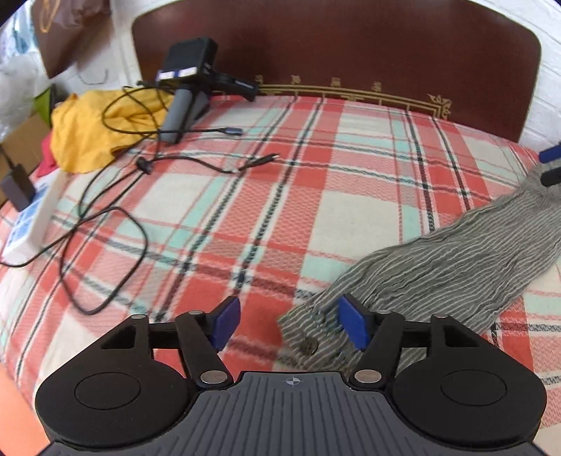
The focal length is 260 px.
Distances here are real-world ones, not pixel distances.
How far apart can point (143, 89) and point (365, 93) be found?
43.0cm

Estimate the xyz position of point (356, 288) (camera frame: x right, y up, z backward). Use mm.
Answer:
(42, -34, -160)

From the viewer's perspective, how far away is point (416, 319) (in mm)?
145

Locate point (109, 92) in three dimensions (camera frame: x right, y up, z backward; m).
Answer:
(-0.378, 0.298, -0.382)

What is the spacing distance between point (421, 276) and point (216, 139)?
321mm

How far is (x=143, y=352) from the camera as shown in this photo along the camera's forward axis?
0.06 metres

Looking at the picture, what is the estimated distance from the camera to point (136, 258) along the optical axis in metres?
0.21

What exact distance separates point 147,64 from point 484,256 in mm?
736

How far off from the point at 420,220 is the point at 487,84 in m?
0.36

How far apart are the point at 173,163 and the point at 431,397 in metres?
0.36

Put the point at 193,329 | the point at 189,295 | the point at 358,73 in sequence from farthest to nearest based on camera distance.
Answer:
the point at 358,73 > the point at 189,295 > the point at 193,329

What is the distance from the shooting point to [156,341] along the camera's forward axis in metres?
0.08

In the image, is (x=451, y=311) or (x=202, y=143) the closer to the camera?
(x=451, y=311)

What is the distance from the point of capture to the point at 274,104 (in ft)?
1.42

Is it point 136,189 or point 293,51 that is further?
point 293,51

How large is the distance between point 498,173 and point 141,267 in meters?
0.45

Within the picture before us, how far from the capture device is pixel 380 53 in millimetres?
352

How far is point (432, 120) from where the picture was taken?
0.38 metres

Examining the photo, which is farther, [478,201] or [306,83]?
[306,83]

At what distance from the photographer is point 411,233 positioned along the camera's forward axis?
0.719ft

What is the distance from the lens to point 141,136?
0.37 metres

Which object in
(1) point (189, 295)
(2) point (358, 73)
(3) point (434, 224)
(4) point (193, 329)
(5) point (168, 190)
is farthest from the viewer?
(2) point (358, 73)

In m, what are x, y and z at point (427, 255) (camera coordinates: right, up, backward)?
(0.100, -0.014, -0.172)
